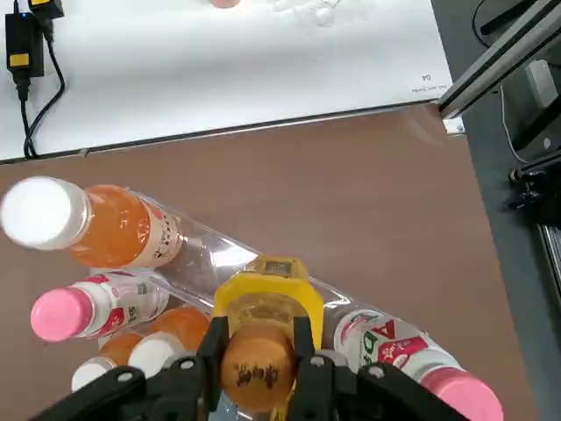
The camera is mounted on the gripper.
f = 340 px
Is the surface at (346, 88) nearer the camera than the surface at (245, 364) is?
No
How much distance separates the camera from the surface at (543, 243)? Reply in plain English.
Estimated at 50.6 inches.
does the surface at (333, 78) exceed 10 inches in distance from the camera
Yes
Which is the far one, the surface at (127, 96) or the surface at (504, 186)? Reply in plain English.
Probably the surface at (504, 186).
